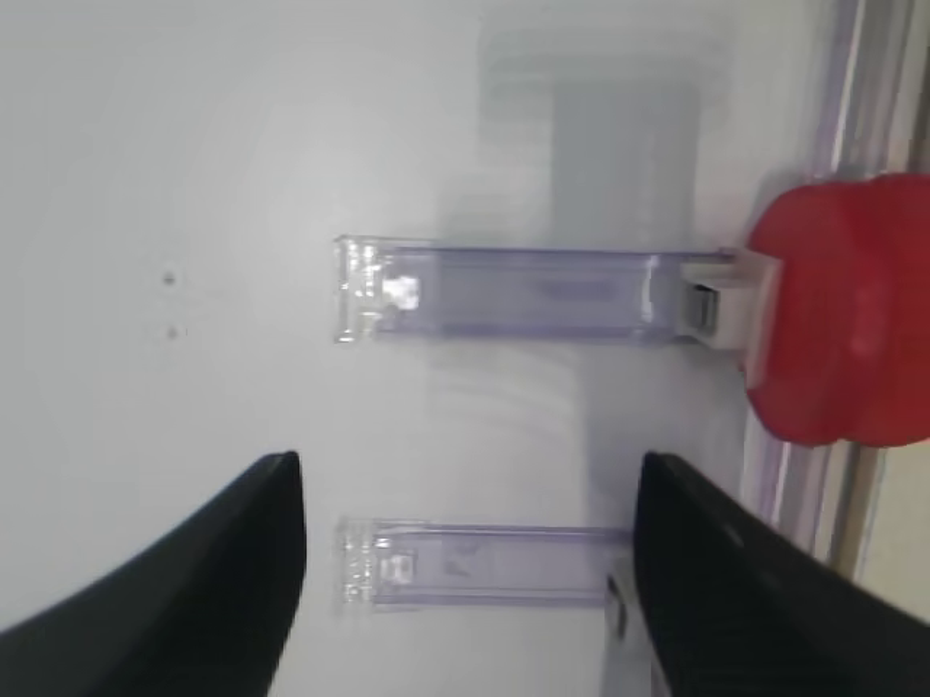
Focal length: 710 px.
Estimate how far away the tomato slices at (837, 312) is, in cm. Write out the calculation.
Real span ≈ 7.2 cm
Edge pixels: (837, 182), (837, 440)
Span in the image = 440 − 182 = 258 px
Distance from the camera = focal length × real span / span in the image = 710 × 7.2 / 258 = 19.8 cm
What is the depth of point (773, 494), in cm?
28.6
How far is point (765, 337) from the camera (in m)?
0.218
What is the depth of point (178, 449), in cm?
28.0
